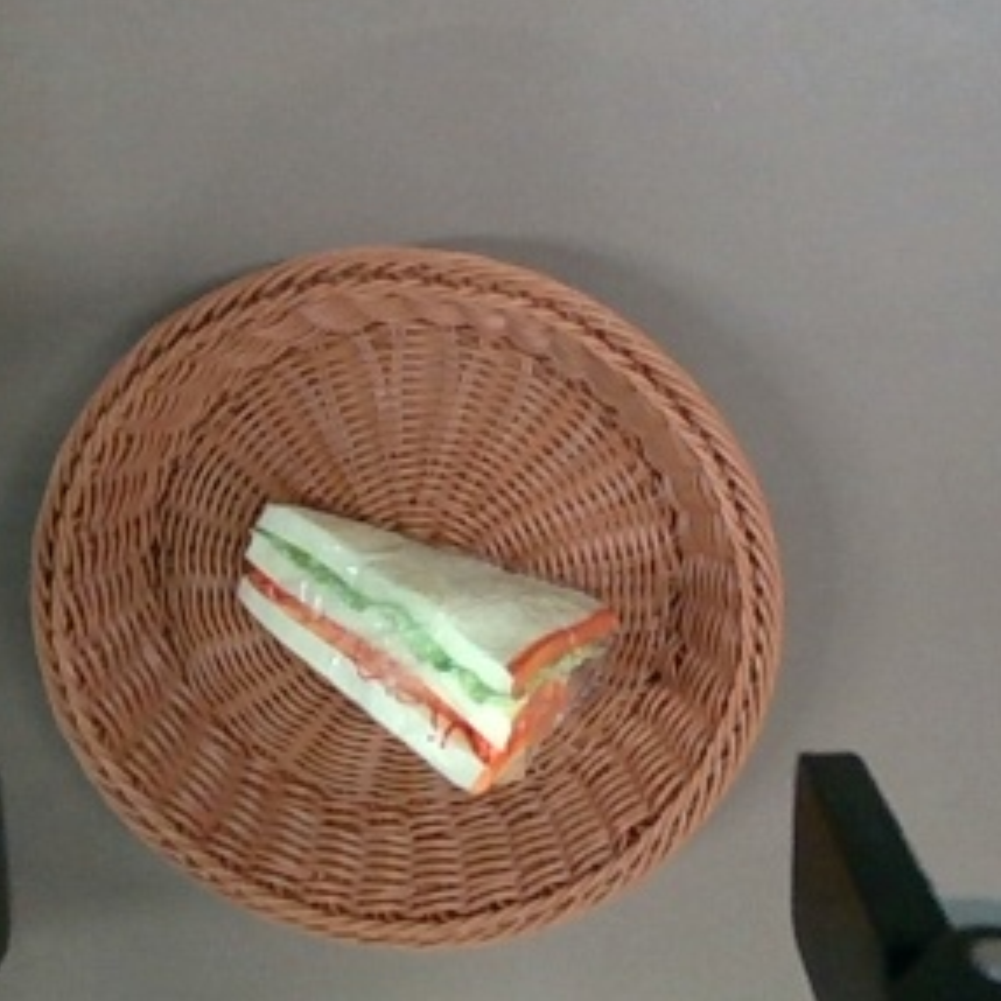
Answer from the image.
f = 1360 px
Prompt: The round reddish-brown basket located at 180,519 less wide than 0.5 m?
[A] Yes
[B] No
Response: [A]

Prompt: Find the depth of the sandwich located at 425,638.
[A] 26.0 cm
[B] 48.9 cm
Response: [B]

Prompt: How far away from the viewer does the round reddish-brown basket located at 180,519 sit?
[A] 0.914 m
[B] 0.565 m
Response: [B]

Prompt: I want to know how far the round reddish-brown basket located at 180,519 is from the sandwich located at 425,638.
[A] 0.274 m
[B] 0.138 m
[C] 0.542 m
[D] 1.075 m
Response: [B]

